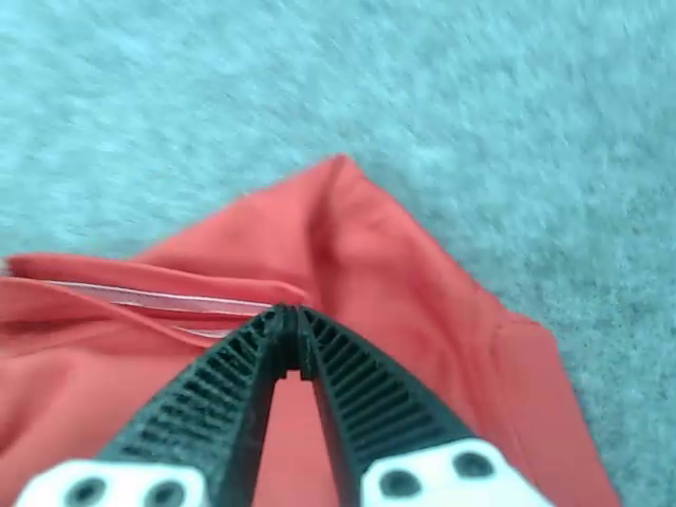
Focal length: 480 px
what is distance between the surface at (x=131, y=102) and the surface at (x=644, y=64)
approx 192 millimeters
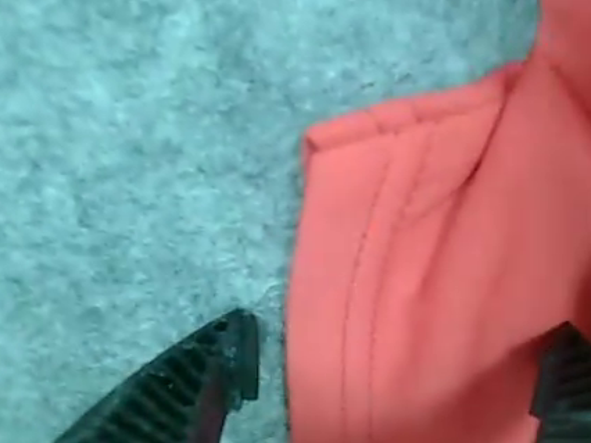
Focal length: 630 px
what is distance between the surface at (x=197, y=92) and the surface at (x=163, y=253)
approx 29 millimeters
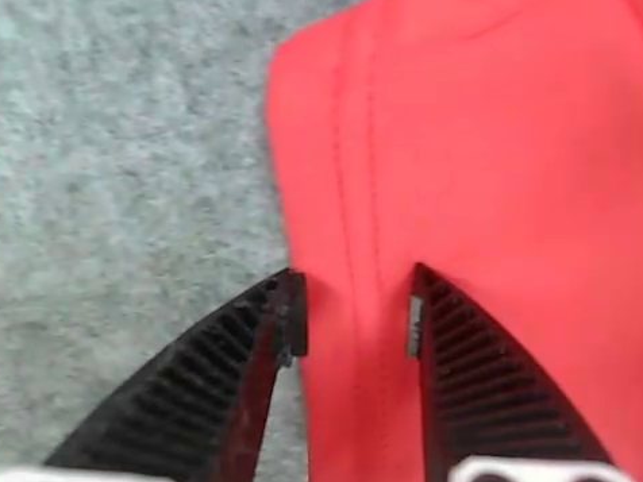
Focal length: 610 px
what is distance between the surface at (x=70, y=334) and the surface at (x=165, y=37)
approx 68 millimeters
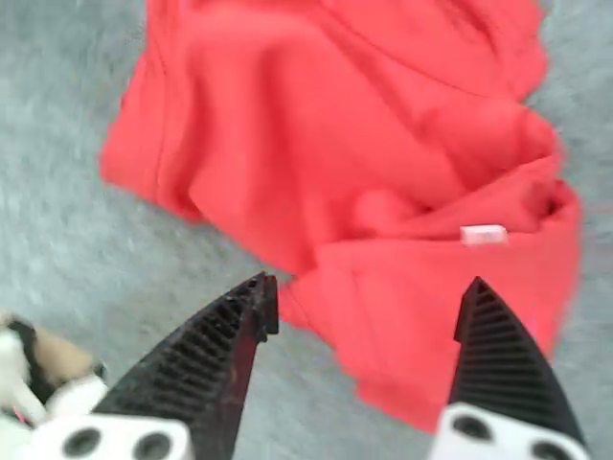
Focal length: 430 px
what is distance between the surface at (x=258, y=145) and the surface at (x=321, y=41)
approx 50 millimeters
